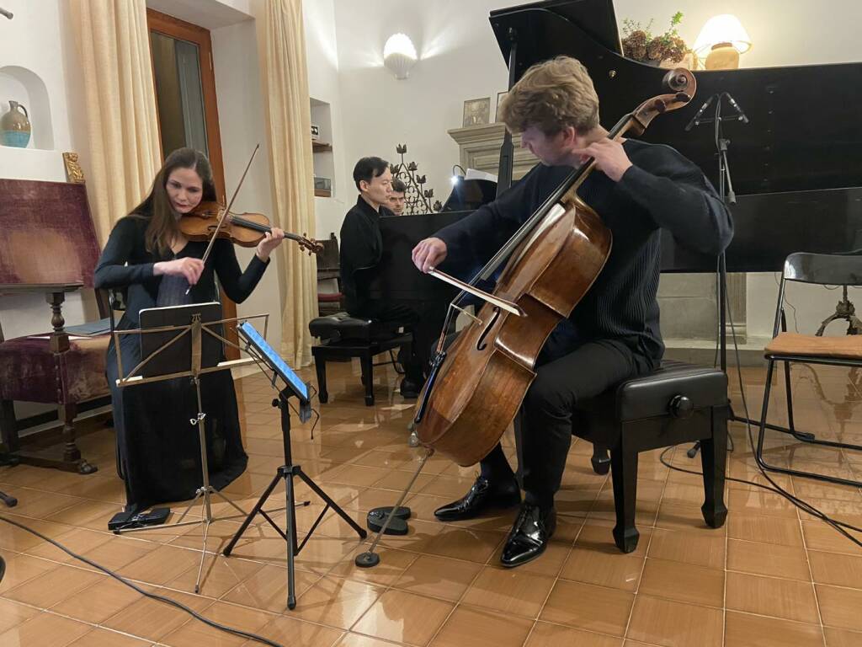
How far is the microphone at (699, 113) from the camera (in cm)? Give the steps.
Opposite edges: (713, 97), (686, 130)
Physical span across the view ≈ 18.5 cm
Span in pixels = sqrt((713 - 686)^2 + (130 - 97)^2) = 43 px
Focal length ≈ 610 px
Distance from the camera = focal length * physical span / span in pixels = 610 * 18.5 / 43 = 262.4 cm
